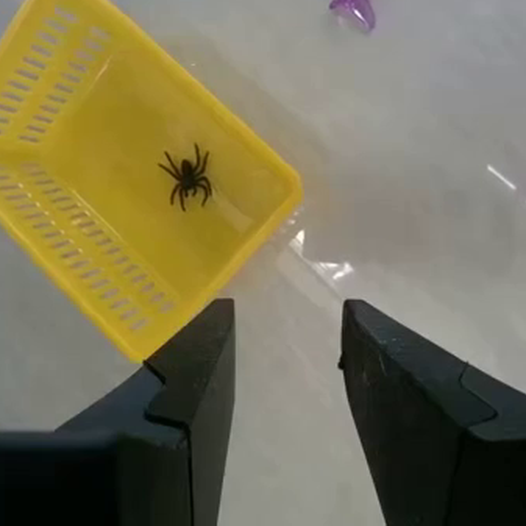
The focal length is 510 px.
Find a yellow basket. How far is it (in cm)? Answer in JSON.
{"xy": [83, 103], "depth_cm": 28.1}
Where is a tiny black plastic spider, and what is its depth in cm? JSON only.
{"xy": [186, 174], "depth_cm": 26.9}
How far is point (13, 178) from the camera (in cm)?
26.5
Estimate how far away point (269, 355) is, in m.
0.272
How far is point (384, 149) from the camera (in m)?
0.244
